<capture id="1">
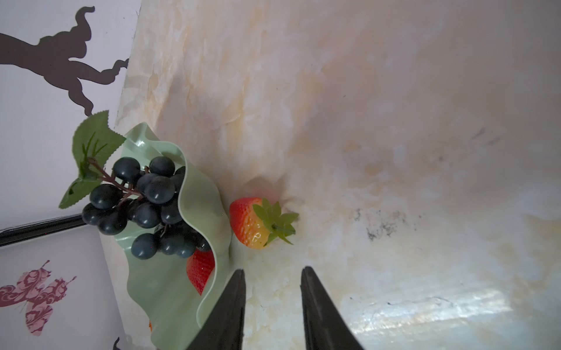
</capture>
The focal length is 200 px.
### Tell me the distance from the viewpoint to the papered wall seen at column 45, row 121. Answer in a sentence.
The depth is 16.6 inches.

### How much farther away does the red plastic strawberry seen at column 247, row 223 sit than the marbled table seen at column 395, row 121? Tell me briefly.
Roughly 1.7 inches.

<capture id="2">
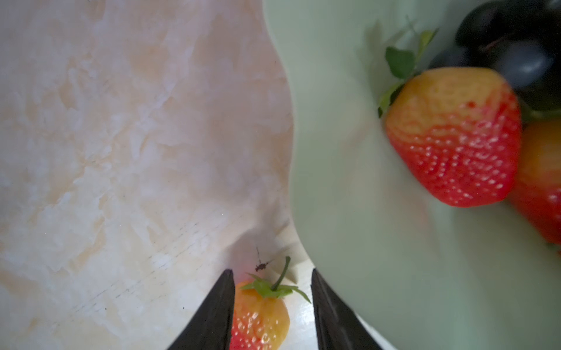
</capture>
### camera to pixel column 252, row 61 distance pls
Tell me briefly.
Approximately 4.6 inches.

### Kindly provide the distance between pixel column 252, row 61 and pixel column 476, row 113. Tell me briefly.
Approximately 4.3 inches.

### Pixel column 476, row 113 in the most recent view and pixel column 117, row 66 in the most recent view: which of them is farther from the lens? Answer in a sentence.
The farther one is pixel column 117, row 66 in the most recent view.

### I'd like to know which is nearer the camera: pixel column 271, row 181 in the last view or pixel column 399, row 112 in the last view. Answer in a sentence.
The nearer one is pixel column 399, row 112 in the last view.

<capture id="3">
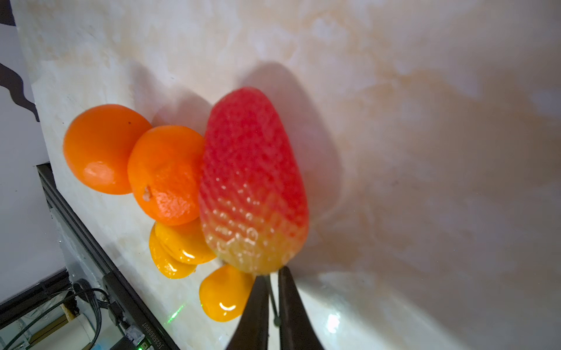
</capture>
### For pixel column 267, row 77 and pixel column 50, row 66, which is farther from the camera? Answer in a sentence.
Pixel column 50, row 66 is more distant.

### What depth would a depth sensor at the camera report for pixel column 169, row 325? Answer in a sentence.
It's about 8.3 inches away.

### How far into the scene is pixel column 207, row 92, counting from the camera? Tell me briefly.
Approximately 3.5 inches.

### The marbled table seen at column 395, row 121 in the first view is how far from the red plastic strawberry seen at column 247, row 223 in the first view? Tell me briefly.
Estimated: 4.8 inches.

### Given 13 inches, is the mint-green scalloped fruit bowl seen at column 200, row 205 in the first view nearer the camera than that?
Yes

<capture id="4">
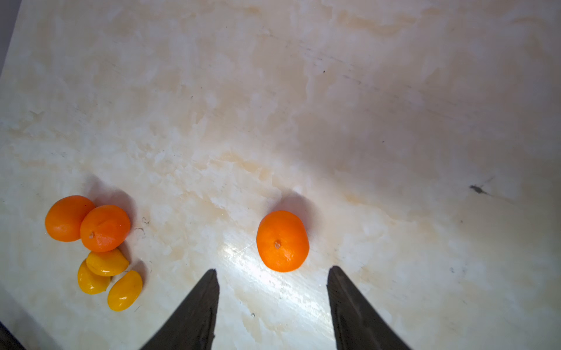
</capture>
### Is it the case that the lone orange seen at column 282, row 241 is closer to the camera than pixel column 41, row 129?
Yes

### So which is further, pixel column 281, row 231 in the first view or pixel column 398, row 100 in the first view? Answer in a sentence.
It's pixel column 281, row 231 in the first view.

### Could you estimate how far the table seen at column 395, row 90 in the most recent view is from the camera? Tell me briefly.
Close to 6.1 inches.

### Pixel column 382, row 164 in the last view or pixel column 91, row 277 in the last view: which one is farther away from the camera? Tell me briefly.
Pixel column 91, row 277 in the last view.

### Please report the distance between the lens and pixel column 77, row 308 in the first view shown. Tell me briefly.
About 24.4 inches.

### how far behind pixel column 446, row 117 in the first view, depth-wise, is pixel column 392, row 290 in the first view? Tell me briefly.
Just about 0.9 inches.

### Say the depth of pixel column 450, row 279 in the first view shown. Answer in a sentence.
The depth is 4.2 inches.

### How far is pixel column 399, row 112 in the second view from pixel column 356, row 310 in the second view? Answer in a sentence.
The distance is about 4.4 inches.

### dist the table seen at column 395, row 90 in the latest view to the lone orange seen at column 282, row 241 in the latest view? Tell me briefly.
Around 5.5 inches, point to point.

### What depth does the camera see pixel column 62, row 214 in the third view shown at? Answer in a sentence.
The depth is 12.8 inches.

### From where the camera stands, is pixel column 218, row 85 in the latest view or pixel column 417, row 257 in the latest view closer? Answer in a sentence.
Pixel column 417, row 257 in the latest view is closer.

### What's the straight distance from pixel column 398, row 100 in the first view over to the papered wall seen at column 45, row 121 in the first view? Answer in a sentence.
I'd say 25.3 inches.

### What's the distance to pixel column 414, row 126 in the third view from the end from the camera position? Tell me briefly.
Somewhere near 3.6 inches.

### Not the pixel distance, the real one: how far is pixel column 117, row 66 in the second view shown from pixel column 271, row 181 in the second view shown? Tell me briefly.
About 5.1 inches apart.

